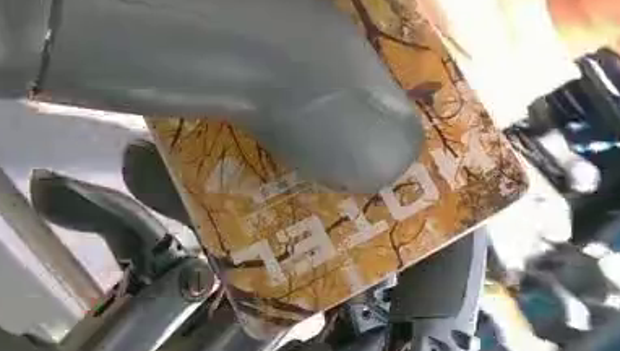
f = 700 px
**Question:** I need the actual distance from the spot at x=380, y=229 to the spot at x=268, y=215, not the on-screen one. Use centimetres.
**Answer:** My estimate is 1.9 centimetres.

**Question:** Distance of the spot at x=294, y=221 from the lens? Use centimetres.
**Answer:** The spot at x=294, y=221 sits about 11.8 centimetres away.

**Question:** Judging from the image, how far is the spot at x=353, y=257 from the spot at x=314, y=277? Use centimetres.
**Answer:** 0.7 centimetres

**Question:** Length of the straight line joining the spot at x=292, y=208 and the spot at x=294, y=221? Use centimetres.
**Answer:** Estimated: 0.2 centimetres.

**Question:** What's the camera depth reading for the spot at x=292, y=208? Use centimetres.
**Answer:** Roughly 11.8 centimetres from the viewpoint.

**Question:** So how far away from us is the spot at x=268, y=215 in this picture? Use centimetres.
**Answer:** That's 11.9 centimetres.

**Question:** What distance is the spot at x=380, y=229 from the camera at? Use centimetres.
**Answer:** Roughly 11.6 centimetres.

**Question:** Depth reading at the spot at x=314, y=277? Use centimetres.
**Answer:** About 11.5 centimetres from the camera.

